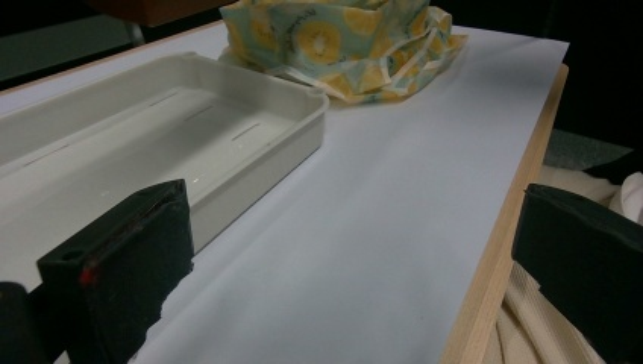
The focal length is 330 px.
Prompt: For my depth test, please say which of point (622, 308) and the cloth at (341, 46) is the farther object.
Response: cloth at (341, 46)

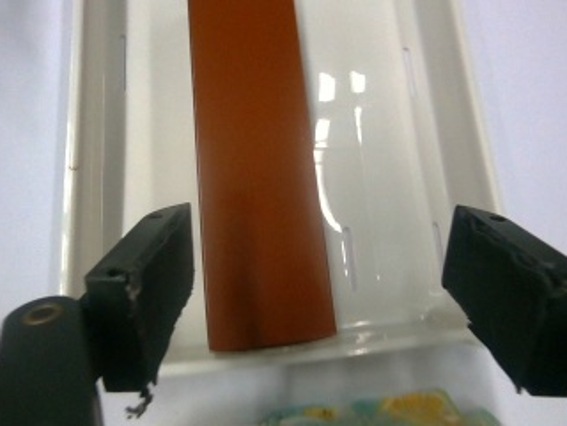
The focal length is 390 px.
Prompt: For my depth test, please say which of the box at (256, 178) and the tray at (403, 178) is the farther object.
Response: tray

